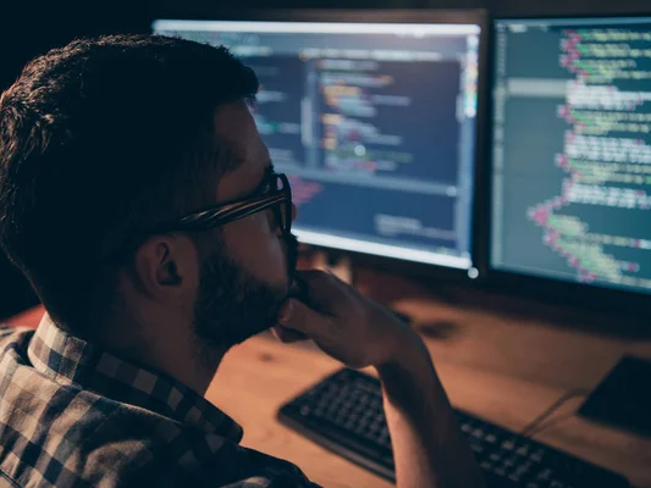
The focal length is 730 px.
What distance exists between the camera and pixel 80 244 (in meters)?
0.71

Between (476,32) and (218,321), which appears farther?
(476,32)

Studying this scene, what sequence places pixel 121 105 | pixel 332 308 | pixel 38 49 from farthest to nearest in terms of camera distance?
pixel 38 49 > pixel 332 308 > pixel 121 105

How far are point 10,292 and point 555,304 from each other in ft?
3.69

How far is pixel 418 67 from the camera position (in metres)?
1.16

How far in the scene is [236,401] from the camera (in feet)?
3.66

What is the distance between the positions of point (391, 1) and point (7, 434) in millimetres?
1131

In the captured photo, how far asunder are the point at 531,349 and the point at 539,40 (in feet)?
1.69

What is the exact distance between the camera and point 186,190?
0.74 meters

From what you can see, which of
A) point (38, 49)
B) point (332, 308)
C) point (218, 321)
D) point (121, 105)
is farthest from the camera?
point (38, 49)

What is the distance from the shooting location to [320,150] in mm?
1305

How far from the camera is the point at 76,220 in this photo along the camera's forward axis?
2.27ft

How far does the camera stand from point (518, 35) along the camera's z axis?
1072mm

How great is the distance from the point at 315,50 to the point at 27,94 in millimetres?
626

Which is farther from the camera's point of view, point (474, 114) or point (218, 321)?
point (474, 114)

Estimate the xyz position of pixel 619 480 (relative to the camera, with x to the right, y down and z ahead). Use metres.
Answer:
(0.36, 0.29, 0.88)

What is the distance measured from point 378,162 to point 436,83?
0.17m

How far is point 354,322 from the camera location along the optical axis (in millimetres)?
1015

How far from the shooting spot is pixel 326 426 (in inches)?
40.1

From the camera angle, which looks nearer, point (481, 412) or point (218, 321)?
point (218, 321)

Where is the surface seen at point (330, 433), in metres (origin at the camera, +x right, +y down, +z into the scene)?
(0.01, 0.26, 1.00)

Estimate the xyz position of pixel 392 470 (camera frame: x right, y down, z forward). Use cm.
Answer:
(9, 29, 93)

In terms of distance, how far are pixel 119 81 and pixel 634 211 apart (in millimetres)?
735
